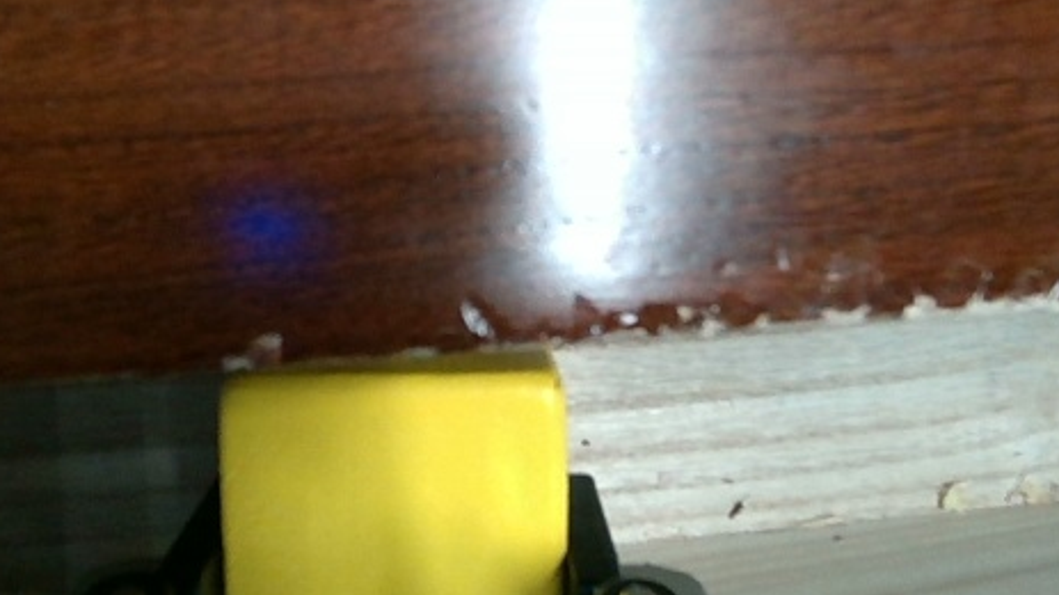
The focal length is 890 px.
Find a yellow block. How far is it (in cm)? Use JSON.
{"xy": [389, 488], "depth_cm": 12.6}
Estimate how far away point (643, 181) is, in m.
0.09
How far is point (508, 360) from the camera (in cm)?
13.2
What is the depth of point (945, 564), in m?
0.19
